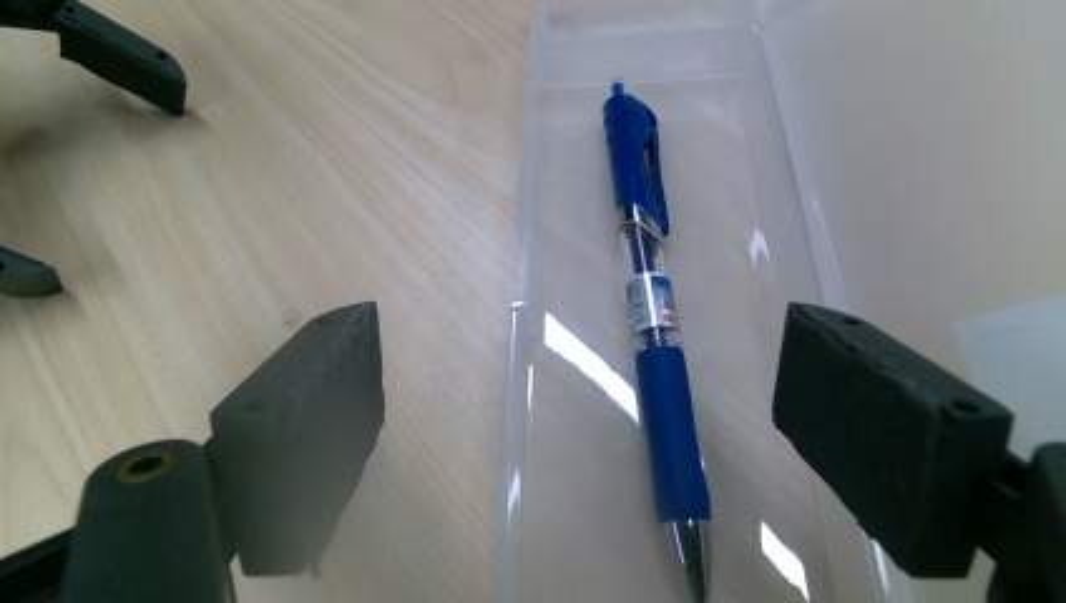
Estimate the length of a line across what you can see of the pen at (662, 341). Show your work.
Real size ≈ 1.0 cm
Endpoints: (637, 345), (679, 339)
Size in pixels = sqrt((679 - 637)^2 + (345 - 339)^2) = 42 px
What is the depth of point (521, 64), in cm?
20.1
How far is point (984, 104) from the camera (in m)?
0.17
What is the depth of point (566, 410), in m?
0.14
